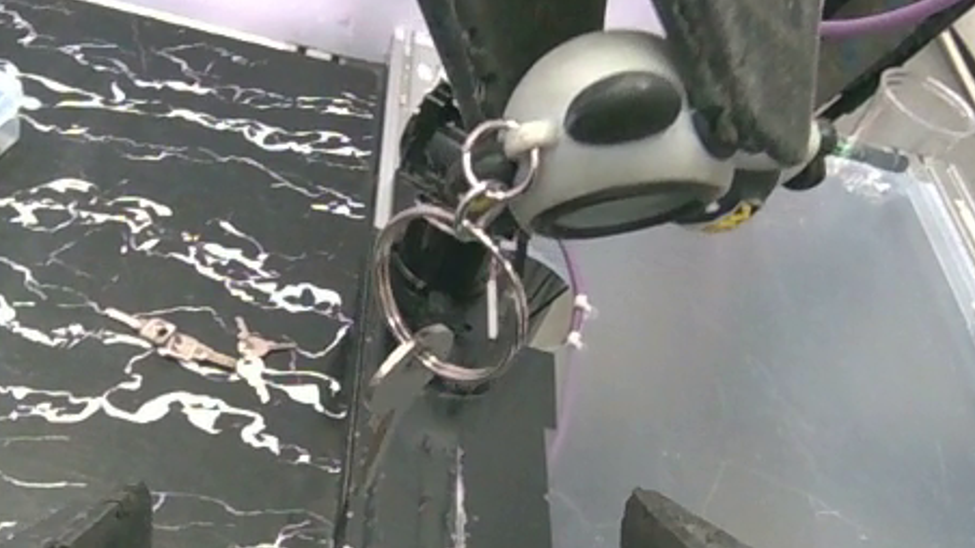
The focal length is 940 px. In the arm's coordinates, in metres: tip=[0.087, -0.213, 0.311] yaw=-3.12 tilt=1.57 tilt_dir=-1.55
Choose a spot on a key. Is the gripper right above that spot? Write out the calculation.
Key: pixel (395, 385)
Going straight down, the gripper lands at: (380, 503)
Gap right in the picture ≈ 0.085 m
Gap up in the picture ≈ 0.281 m
Picture right, in the arm's axes = (cos(yaw), sin(yaw)) = (cos(-3.12), sin(-3.12)) = (-1.000, -0.022)
Picture up, in the arm's axes = (-sin(yaw), cos(yaw)) = (0.022, -1.000)
Move = gap right × picture right + gap up × picture up = 0.085 × (-1.000, -0.022) + 0.281 × (0.022, -1.000) = (-0.079, -0.283) m
Goal = tip + move = (0.087, -0.213) + (-0.079, -0.283) = (0.008, -0.496) m
Length of the move = √((-0.079)² + (-0.283)²) = 0.294 m
Lined up (within 0.02 m)? 0.294 ≥ 0.02, so no
